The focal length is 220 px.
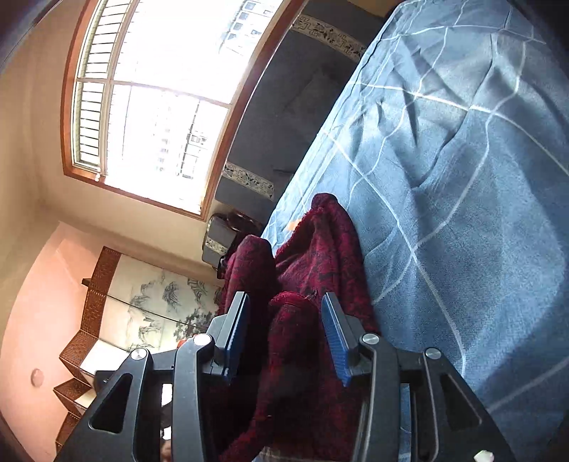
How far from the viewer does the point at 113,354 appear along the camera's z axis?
1504 millimetres

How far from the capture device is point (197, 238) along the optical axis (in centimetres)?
204.1

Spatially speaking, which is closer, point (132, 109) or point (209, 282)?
point (132, 109)

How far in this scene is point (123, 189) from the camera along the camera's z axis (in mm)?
1604

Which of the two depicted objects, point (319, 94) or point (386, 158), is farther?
point (319, 94)

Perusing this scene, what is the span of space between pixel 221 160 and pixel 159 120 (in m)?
0.690

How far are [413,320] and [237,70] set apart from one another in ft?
5.288

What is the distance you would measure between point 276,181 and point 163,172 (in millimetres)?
1148

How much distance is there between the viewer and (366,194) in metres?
0.220

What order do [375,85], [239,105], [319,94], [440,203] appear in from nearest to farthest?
1. [440,203]
2. [375,85]
3. [319,94]
4. [239,105]

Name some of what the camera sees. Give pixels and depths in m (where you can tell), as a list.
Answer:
- bright window [153, 99]
- red garment [316, 256]: 0.197 m
- painted folding screen [156, 305]: 1.919 m

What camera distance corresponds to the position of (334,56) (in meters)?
0.774

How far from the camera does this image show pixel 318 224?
0.705 feet

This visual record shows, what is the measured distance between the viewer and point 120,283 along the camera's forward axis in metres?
1.816

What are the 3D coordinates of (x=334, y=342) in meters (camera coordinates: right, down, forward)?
(0.022, 0.044, 0.086)

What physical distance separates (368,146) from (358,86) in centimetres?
18.0

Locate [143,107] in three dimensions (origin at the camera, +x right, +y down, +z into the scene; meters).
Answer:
(-1.137, -1.081, 1.251)

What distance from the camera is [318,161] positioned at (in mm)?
397
